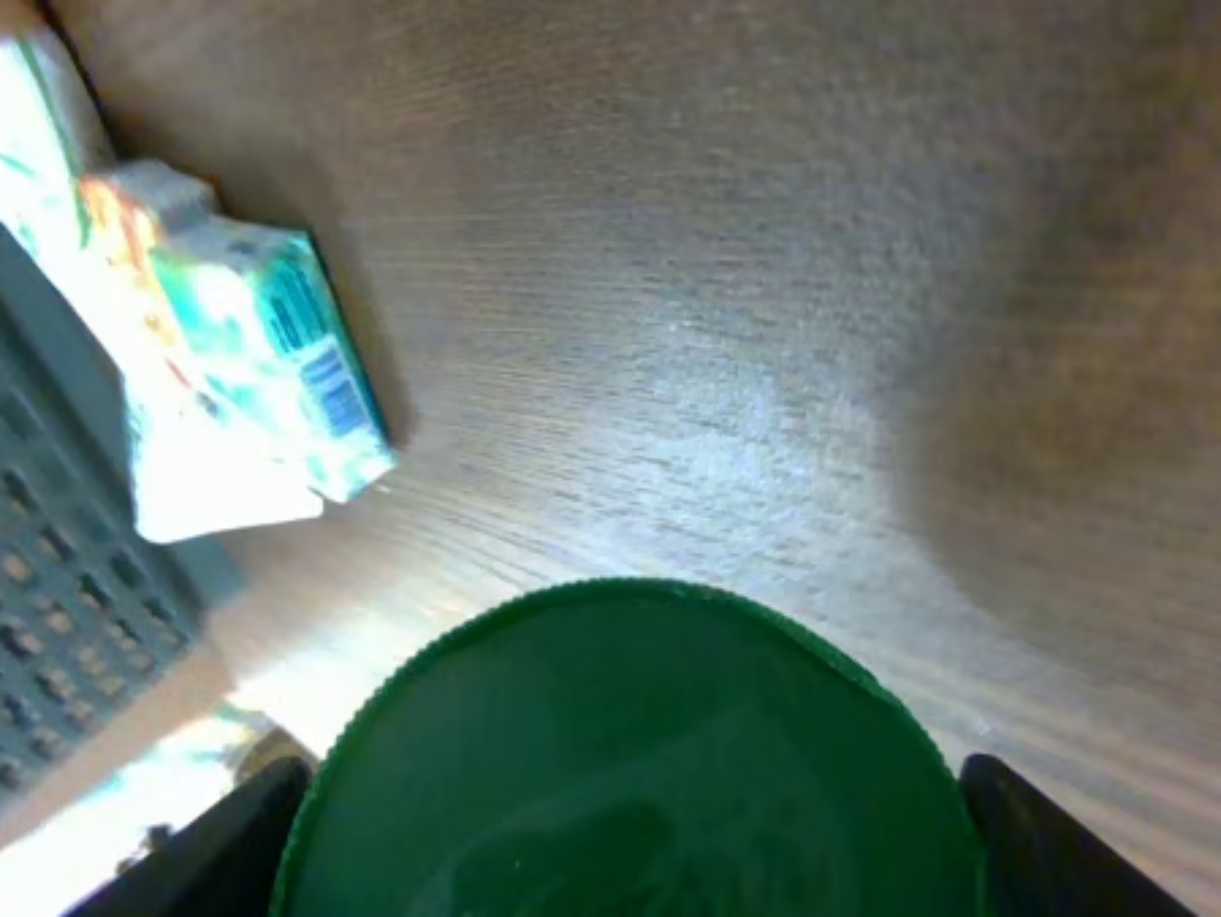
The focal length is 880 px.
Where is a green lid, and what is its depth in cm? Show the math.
Position in the image: (636, 790)
Opposite edges: (318, 778), (951, 778)
Size in pixels = 951 - 318 = 633 px
True size: about 5.6 cm
Depth = focal length * true size / size in pixels = 880 * 5.6 / 633 = 7.8 cm
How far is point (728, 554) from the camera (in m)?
0.180
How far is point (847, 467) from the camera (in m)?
0.143
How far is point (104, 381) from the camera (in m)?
0.520
